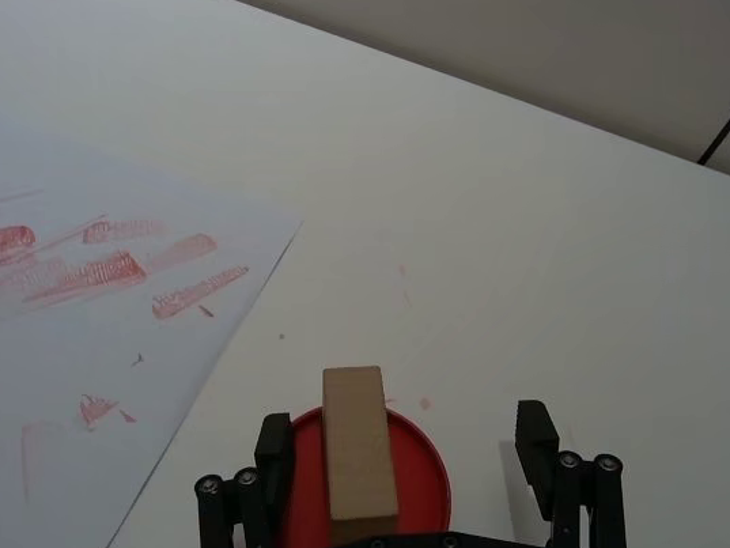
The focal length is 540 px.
Q: What's the range from the camera to the surface at (x=662, y=280)? Measure in cm. Answer in a sentence.
A: The distance from the camera to the surface at (x=662, y=280) is 24.6 centimetres.
Q: Tell me how far into the scene the surface at (x=371, y=283) sits, measured from the camera. Measure in cm. Answer in a sentence.
A: Measured from the camera, the surface at (x=371, y=283) is 23.5 centimetres away.
Q: Please compare the surface at (x=355, y=188) and the surface at (x=649, y=143) and say which is nearer to the camera. Answer in a sentence.
A: Comparing the surface at (x=355, y=188) with the surface at (x=649, y=143), the nearer to the camera is the surface at (x=355, y=188).
